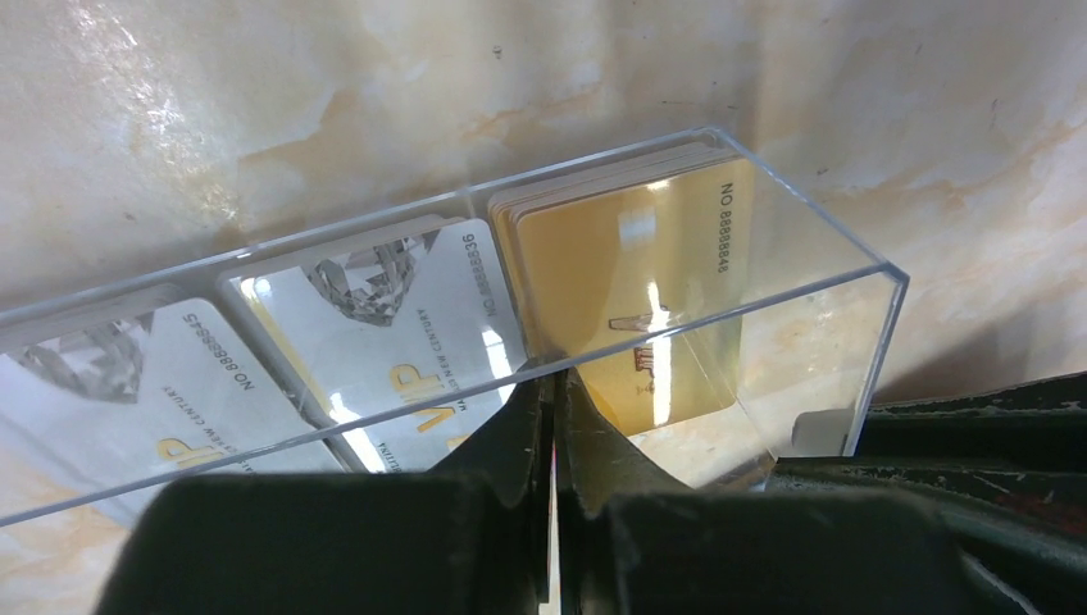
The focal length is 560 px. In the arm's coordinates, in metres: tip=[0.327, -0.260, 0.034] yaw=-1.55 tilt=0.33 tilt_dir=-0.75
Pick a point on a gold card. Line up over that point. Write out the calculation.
Gold card: at (632, 255)
Where the gripper would land: (538, 336)
Gap right in the picture ≈ 0.020 m
Gap up in the picture ≈ 0.035 m
Picture right, in the arm's axes = (cos(yaw), sin(yaw)) = (cos(-1.55), sin(-1.55)) = (0.021, -1.000)
Picture up, in the arm's axes = (-sin(yaw), cos(yaw)) = (1.000, 0.021)
Move = gap right × picture right + gap up × picture up = 0.020 × (0.021, -1.000) + 0.035 × (1.000, 0.021) = (0.035, -0.019) m
Goal = tip + move = (0.327, -0.260) + (0.035, -0.019) = (0.362, -0.279) m
Distance to move = √(0.035² + (-0.019)²) = 0.040 m
Lined up before moving (within 0.02 m)? 0.040 ≥ 0.02, so no
